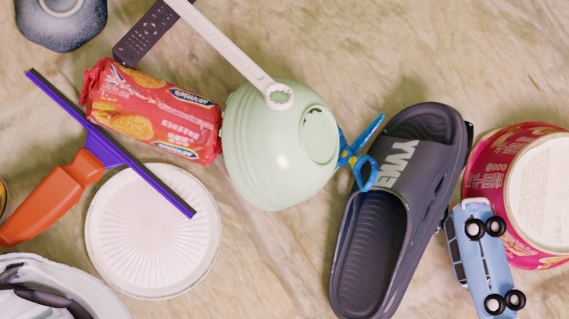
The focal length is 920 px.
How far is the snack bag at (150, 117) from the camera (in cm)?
101.9
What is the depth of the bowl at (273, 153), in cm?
99.3
